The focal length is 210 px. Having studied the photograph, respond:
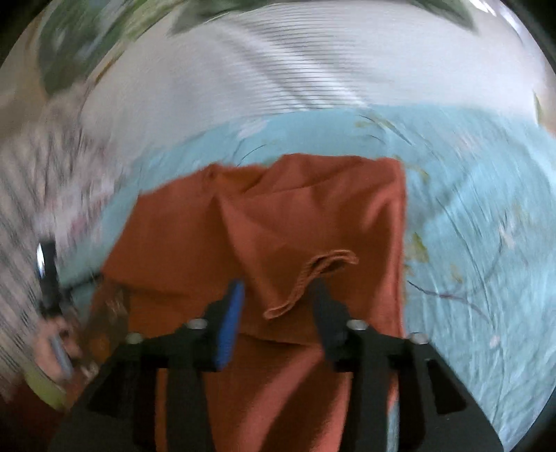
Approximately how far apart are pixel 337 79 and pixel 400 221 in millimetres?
326

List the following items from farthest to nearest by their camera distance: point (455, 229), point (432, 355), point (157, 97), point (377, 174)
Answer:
point (157, 97), point (377, 174), point (455, 229), point (432, 355)

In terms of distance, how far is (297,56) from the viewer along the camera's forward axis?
31.7 cm

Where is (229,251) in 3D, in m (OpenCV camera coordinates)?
(-0.054, 0.026, 0.249)

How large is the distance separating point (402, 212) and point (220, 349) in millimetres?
214

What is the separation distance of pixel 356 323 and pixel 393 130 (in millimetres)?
363

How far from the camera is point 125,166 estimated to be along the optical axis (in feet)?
1.916

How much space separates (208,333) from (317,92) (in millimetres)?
445

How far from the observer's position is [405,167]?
24.7 cm

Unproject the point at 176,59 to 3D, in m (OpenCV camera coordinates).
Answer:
(-0.220, -0.378, 0.325)

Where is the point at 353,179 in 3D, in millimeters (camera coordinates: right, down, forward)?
(96, -60, 244)

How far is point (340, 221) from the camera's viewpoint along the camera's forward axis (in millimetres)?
221

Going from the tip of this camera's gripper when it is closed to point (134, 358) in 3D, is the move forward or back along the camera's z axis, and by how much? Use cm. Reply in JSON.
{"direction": "back", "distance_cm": 7.4}

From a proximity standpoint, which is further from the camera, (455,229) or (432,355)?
(455,229)

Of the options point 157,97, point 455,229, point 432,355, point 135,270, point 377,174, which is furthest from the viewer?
point 157,97

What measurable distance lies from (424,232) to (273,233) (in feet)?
0.557

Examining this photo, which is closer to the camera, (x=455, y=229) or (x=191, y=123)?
(x=455, y=229)

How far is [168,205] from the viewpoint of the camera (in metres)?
0.366

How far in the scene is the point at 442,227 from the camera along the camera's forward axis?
0.594 ft

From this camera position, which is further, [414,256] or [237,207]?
[237,207]

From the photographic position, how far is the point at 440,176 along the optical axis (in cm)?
21.6

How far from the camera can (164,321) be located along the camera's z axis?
220 mm

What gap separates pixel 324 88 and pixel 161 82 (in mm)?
379

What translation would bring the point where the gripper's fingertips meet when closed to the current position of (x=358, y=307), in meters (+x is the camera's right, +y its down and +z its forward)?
(0.062, 0.023, 0.016)

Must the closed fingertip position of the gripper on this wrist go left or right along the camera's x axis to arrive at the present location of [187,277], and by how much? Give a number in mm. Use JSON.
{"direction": "left", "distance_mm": 111}

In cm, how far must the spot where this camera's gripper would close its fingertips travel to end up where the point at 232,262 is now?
11.9

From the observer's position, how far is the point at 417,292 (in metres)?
0.153
